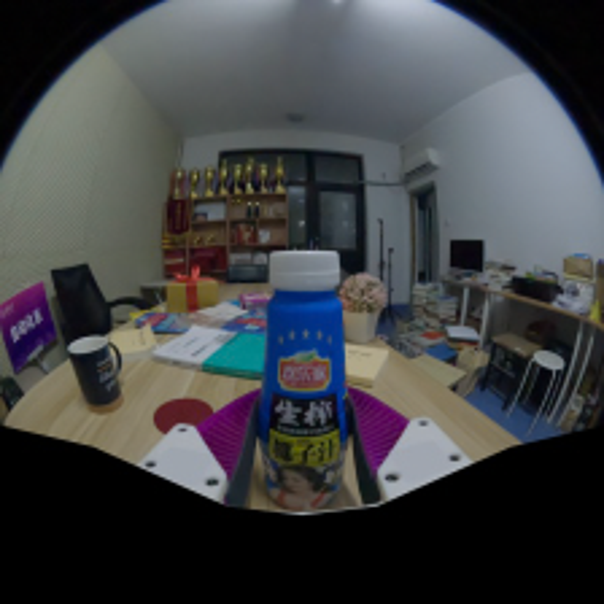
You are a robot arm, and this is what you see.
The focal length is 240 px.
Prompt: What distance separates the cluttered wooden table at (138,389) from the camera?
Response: 0.3 m

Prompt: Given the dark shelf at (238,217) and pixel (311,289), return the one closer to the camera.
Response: Pixel (311,289)

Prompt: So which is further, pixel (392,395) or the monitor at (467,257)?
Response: The monitor at (467,257)

